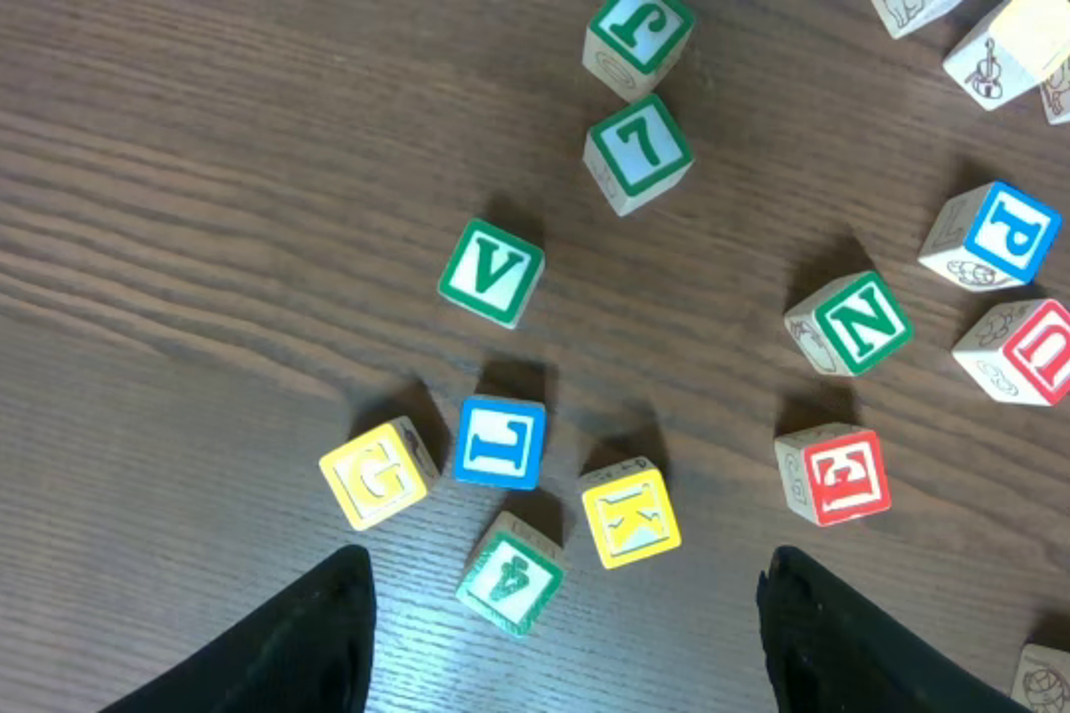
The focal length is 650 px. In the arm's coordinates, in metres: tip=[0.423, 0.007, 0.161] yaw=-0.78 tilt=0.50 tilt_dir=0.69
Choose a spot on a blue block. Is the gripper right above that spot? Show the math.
Blue block: at (500, 448)
Going straight down, the gripper lands at: (539, 466)
Error right in the picture ≈ -0.014 m
Error up in the picture ≈ 0.007 m
Picture right, in the arm's axes = (cos(yaw), sin(yaw)) = (cos(-0.78), sin(-0.78)) = (0.711, -0.703)
Picture up, in the arm's axes = (-sin(yaw), cos(yaw)) = (0.703, 0.711)
Move = error right × picture right + error up × picture up = -0.014 × (0.711, -0.703) + 0.007 × (0.703, 0.711) = (-0.005, 0.015) m
Target = tip + move = (0.423, 0.007) + (-0.005, 0.015) = (0.418, 0.022) m
Distance to move = √((-0.005)² + 0.015²) = 0.016 m
Lined up (within 0.02 m)? 0.016 < 0.02, so yes
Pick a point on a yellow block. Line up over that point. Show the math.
Yellow block: at (627, 504)
Going straight down, the gripper lands at: (539, 466)
Error right in the picture ≈ 0.032 m
Error up in the picture ≈ -0.013 m
Picture right, in the arm's axes = (cos(yaw), sin(yaw)) = (cos(-0.78), sin(-0.78)) = (0.711, -0.703)
Picture up, in the arm's axes = (-sin(yaw), cos(yaw)) = (0.703, 0.711)
Move = error right × picture right + error up × picture up = 0.032 × (0.711, -0.703) + (-0.013) × (0.703, 0.711) = (0.014, -0.032) m
Target = tip + move = (0.423, 0.007) + (0.014, -0.032) = (0.437, -0.025) m
Distance to move = √(0.014² + (-0.032)²) = 0.035 m
Lined up before moving (within 0.02 m)? 0.035 ≥ 0.02, so no
